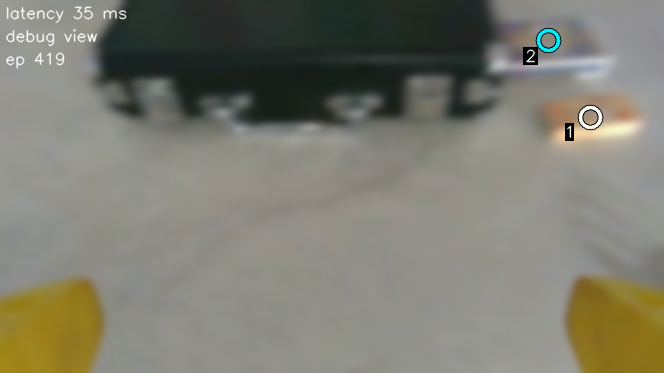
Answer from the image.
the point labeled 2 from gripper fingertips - 35.4cm
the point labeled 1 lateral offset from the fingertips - right by 18.7cm
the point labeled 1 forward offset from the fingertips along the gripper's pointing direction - 23.2cm
